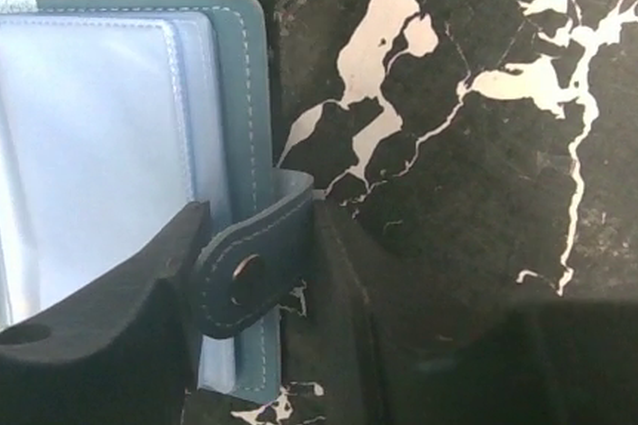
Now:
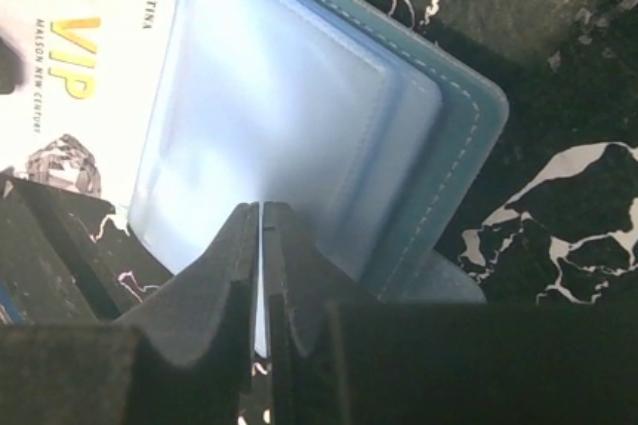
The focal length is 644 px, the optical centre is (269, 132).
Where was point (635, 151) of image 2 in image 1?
[341, 102]
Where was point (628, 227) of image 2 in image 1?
[356, 161]
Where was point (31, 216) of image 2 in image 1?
out of view
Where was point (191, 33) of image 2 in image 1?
out of view
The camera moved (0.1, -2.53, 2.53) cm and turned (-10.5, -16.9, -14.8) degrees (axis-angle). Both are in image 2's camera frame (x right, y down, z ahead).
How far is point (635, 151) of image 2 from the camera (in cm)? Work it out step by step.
Same point in image 1: (341, 102)
Lens distortion: small
With the camera's turn undone = (341, 102) rotated by (10.5, 16.9, 14.8) degrees = (571, 22)
Disparity in y = 22 - 151 = -129 px
Pixels from centre = 22 - 132 = -110 px
Depth = (focal length × move down - pixels from centre × move ahead) / disparity = (644 × (-2.53) - (-110) × 2.53) / (-129) = (-1629.32 - (-278.3)) / (-129) = -1351.02 / (-129) = 10.5 cm
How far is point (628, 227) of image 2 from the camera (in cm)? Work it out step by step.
Same point in image 1: (356, 161)
Lens distortion: small
With the camera's turn undone = (356, 161) rotated by (10.5, 16.9, 14.8) degrees = (567, 90)
Disparity in y = 90 - 227 = -137 px
Pixels from centre = 90 - 132 = -42 px
Depth = (focal length × move down - pixels from centre × move ahead) / disparity = (644 × (-2.53) - (-42) × 2.53) / (-137) = (-1629.32 - (-106.26)) / (-137) = -1523.06 / (-137) = 11.1 cm
